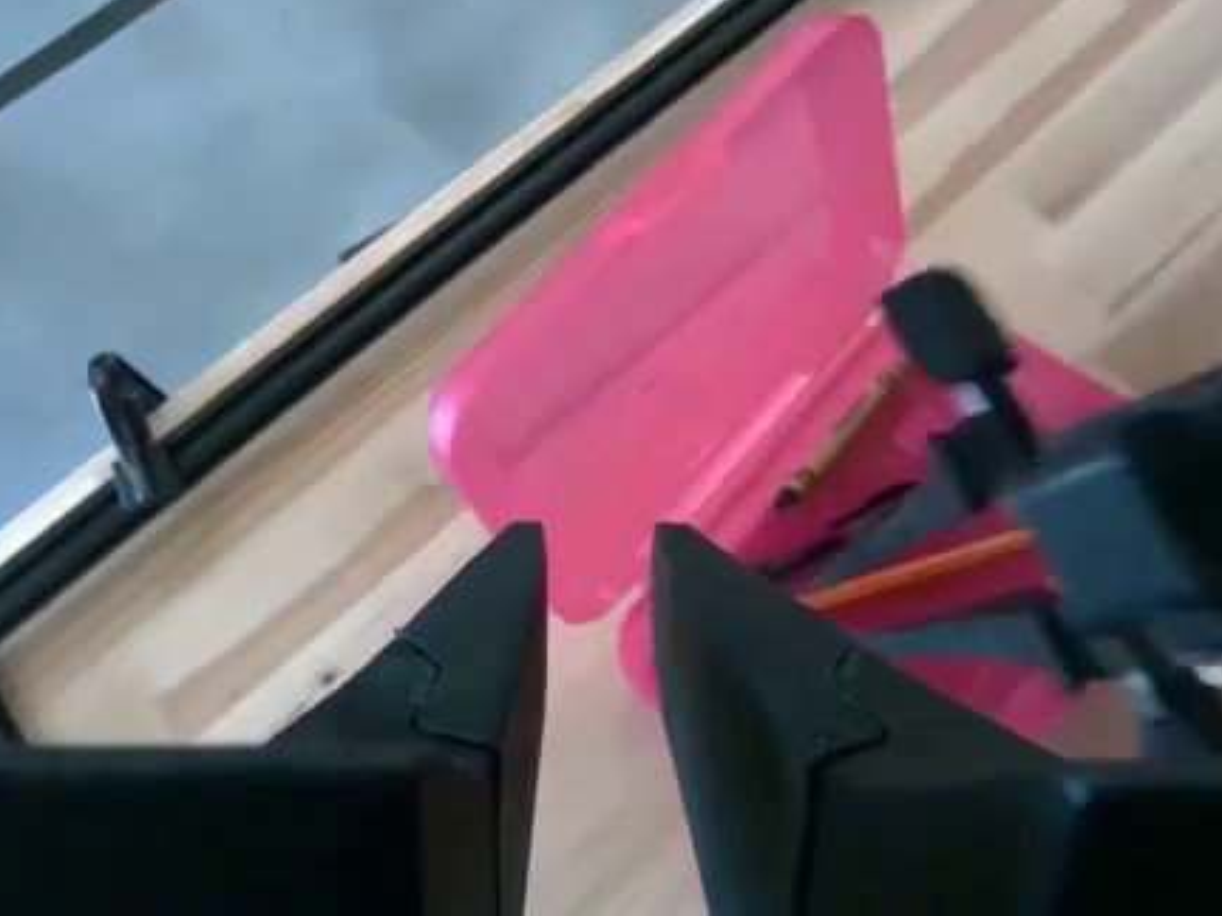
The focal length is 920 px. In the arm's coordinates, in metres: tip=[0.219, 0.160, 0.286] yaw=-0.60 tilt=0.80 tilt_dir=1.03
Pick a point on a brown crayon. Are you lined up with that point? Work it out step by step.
Brown crayon: pixel (834, 443)
Spot straight below the gripper: (605, 775)
Gap right in the image ≈ 0.110 m
Gap up in the image ≈ 0.138 m
Image right, in the arm's axes = (cos(yaw), sin(yaw)) = (cos(-0.60), sin(-0.60)) = (0.825, -0.565)
Image up, in the arm's axes = (-sin(yaw), cos(yaw)) = (0.565, 0.825)
Move = gap right × image right + gap up × image up = 0.110 × (0.825, -0.565) + 0.138 × (0.565, 0.825) = (0.169, 0.052) m
New position = tip + move = (0.219, 0.160) + (0.169, 0.052) = (0.388, 0.212) m
Length of the move = √(0.169² + 0.052²) = 0.177 m
Lined up (within 0.02 m)? 0.177 ≥ 0.02, so no
